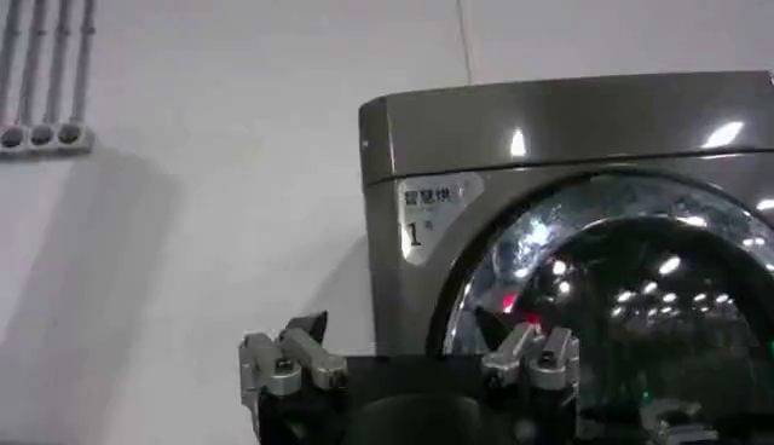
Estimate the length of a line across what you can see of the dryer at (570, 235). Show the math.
Real span ≈ 37.4 cm
Opposite edges: (565, 80), (574, 329)
Span in the image = √((574 − 565)² + (329 − 80)²) = 249 px
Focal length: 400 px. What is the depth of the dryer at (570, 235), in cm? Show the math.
Distance from the camera = focal length × real span / span in the image = 400 × 37.4 / 249 = 60.1 cm
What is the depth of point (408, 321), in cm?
54.5
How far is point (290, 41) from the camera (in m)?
1.73
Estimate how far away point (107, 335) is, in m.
1.40
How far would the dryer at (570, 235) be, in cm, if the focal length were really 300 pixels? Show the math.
Distance from the camera = focal length × real span / span in the image = 300 × 37.4 / 249 = 45.1 cm
